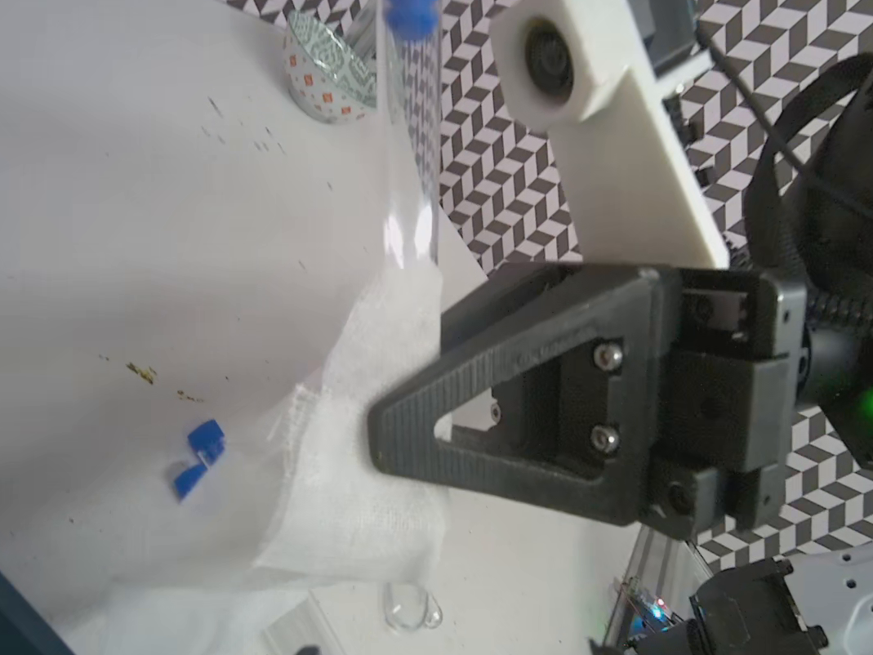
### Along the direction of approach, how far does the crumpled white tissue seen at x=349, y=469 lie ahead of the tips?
1.6 in

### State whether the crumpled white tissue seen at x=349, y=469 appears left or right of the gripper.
left

